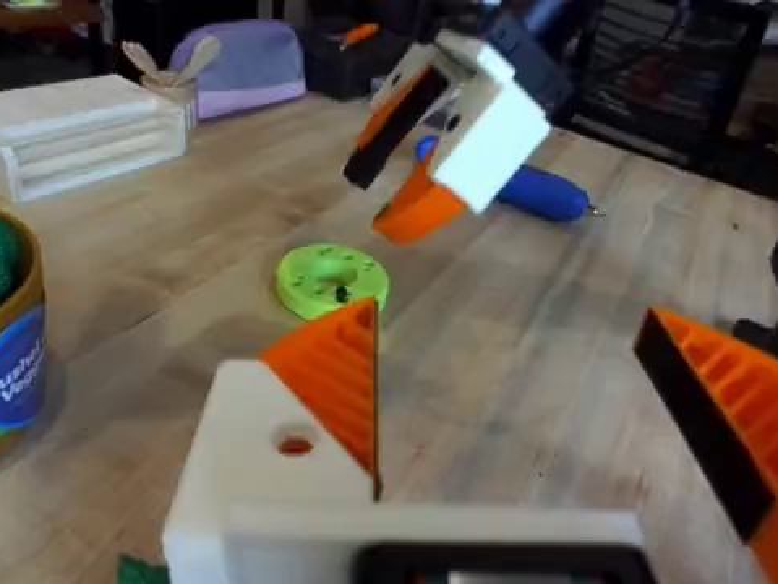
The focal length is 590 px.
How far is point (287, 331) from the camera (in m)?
0.431
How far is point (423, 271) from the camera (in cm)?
52.7
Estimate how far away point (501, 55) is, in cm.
29.4
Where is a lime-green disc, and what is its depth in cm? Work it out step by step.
Position in the image: (328, 274)
Edge pixels: (275, 287), (384, 271)
Size in pixels = √((384 − 275)² + (287 − 271)²) = 110 px
Physical size ≈ 8.9 cm
Depth = focal length × physical size / size in pixels = 590 × 8.9 / 110 = 47.7 cm
